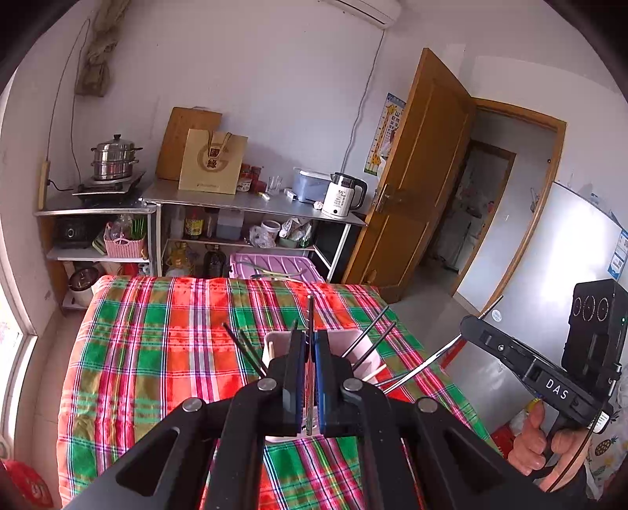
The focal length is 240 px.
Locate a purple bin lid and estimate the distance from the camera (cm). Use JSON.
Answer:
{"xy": [274, 265], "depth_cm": 148.2}

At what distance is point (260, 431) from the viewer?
0.062 m

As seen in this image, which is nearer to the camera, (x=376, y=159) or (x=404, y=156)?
(x=404, y=156)

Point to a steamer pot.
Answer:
(114, 156)

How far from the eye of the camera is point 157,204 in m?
0.884

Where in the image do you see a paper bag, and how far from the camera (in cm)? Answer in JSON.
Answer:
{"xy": [212, 161], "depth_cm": 103.9}

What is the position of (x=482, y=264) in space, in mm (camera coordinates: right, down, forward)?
(2070, -126, 2392)

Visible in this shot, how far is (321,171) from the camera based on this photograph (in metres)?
1.578

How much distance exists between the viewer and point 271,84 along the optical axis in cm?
112.1

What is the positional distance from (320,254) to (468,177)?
116.29 inches

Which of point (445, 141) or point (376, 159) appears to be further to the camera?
point (376, 159)

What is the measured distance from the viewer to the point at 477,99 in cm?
119.0

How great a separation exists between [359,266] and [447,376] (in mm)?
1163

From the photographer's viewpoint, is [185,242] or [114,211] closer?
[114,211]

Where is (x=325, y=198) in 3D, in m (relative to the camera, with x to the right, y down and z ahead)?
(0.079, -0.425, 1.297)

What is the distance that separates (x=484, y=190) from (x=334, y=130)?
2735mm

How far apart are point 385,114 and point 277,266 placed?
1.388 meters

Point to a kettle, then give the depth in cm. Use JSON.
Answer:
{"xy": [343, 195], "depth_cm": 123.0}

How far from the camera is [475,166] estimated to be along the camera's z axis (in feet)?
8.858

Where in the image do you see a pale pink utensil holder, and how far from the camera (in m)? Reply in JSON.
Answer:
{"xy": [373, 359], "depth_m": 0.317}

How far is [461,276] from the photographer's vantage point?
2667 millimetres

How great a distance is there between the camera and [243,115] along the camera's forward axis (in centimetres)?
118.0

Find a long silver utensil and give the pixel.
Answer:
(423, 365)
